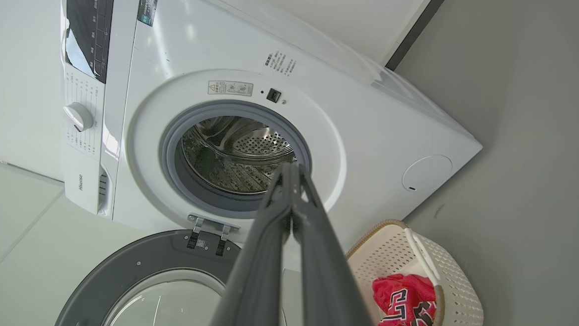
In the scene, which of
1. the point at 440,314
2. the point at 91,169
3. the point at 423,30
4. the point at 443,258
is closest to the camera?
the point at 440,314

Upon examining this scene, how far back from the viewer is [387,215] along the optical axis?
64.1 cm

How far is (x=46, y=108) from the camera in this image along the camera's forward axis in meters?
1.001

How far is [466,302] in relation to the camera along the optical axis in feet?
1.359

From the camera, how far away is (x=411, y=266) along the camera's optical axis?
60.9cm

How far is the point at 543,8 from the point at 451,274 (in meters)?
0.623

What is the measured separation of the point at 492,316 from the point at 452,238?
0.163 m

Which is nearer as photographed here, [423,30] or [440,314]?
[440,314]

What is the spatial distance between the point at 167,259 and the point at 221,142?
19.55 inches

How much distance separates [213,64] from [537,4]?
744 mm

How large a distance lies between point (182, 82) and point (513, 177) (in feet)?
2.174

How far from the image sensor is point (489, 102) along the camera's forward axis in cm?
57.9

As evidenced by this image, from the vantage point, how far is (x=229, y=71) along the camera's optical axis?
420 mm

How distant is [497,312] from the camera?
0.428 m

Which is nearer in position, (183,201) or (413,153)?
(413,153)

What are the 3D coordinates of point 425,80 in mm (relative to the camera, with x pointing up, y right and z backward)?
(278, 456, -812)

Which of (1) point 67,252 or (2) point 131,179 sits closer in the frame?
(2) point 131,179

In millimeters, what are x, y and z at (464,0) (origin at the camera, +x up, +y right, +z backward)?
(524, 564, -757)

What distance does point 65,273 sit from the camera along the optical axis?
0.965 meters

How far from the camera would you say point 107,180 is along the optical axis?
55.8 centimetres

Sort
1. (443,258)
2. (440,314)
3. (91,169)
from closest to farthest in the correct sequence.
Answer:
(440,314) → (443,258) → (91,169)

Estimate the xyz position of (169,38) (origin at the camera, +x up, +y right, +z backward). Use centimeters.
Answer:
(19.5, -18.8, -37.4)

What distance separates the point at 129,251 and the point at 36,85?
918 millimetres
